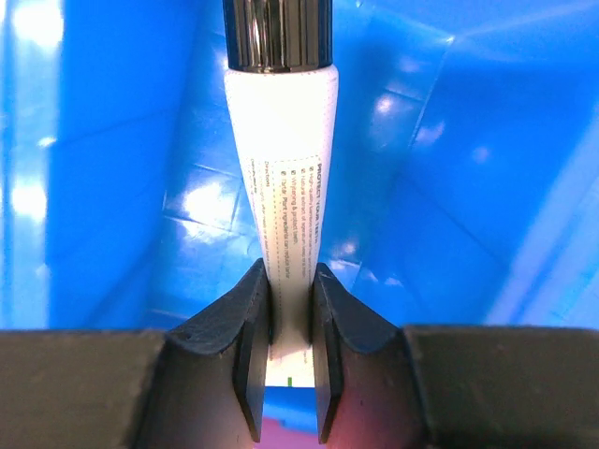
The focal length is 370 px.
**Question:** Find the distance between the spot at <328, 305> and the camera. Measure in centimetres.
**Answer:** 9.5 centimetres

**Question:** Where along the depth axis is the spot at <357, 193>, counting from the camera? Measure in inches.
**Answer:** 8.3 inches

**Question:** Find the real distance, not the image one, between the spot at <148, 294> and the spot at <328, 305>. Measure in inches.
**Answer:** 6.7 inches

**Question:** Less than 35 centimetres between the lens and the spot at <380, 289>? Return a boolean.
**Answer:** true

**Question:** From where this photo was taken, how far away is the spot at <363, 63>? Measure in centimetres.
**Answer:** 18.5 centimetres

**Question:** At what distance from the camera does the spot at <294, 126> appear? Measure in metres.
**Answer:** 0.089 metres

